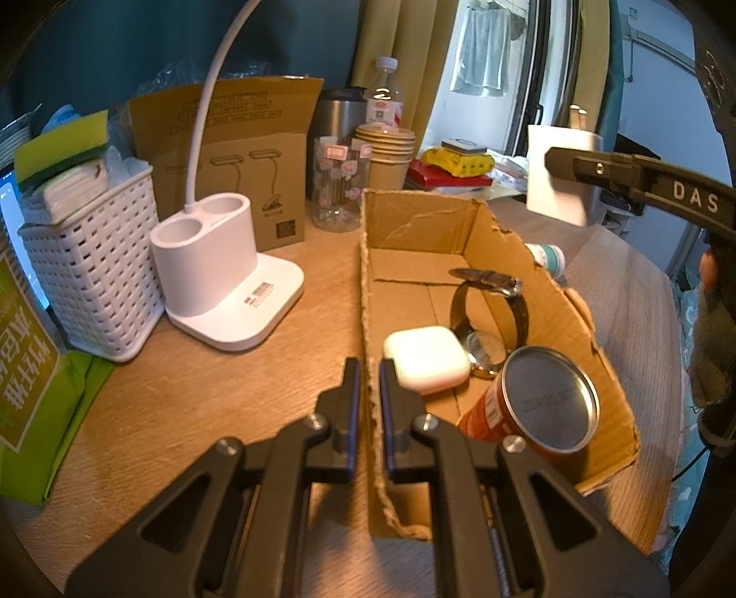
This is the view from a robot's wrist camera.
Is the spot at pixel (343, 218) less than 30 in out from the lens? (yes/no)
yes
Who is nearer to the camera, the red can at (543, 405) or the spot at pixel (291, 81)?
red can at (543, 405)
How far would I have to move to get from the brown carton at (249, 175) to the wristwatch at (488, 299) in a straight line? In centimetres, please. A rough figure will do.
24
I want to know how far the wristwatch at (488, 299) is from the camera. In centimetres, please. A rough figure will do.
24
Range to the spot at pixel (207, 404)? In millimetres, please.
144
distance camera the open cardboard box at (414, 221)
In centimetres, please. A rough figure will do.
27
